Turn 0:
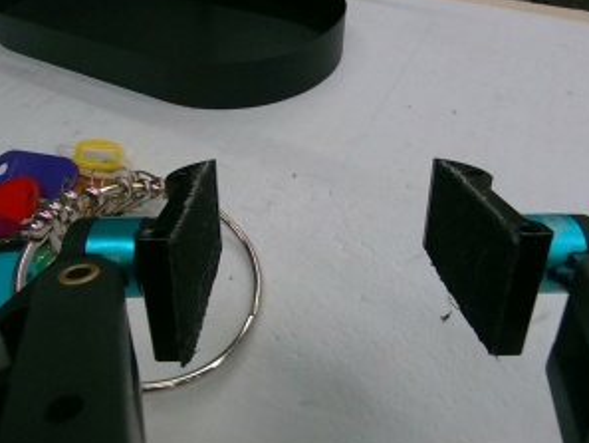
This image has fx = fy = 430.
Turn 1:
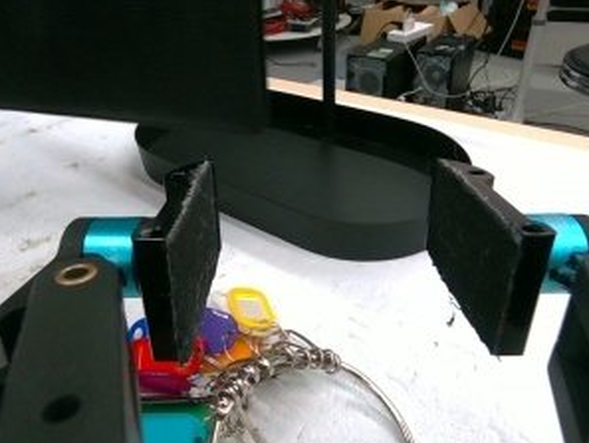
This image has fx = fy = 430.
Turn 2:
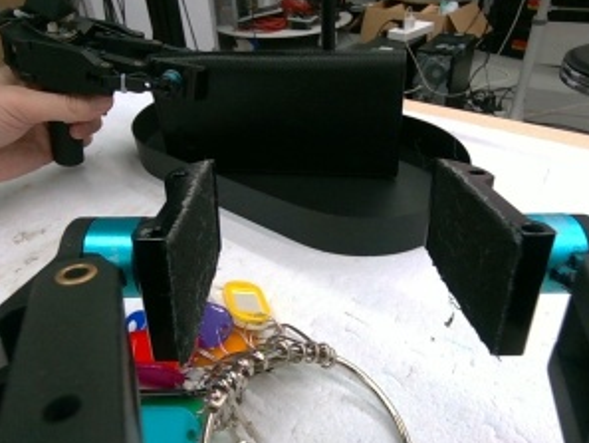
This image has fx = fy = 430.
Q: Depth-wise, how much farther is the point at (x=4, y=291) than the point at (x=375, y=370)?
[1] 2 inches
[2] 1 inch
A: 1
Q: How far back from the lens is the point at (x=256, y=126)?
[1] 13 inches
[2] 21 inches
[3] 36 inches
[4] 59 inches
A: 1
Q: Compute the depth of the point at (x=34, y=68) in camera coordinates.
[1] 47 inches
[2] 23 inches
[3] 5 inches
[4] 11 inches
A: 4
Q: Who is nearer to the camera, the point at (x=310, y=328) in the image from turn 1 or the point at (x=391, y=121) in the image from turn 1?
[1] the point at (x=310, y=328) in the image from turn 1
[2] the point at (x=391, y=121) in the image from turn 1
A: 1
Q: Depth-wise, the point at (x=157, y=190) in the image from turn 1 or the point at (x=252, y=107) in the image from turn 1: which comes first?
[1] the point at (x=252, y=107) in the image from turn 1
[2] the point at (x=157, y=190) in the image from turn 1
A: 1
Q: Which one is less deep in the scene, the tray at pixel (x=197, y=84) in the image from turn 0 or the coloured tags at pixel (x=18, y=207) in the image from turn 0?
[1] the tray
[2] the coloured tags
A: 2
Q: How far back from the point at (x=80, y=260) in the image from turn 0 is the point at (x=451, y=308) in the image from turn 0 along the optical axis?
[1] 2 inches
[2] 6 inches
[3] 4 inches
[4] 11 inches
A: 3
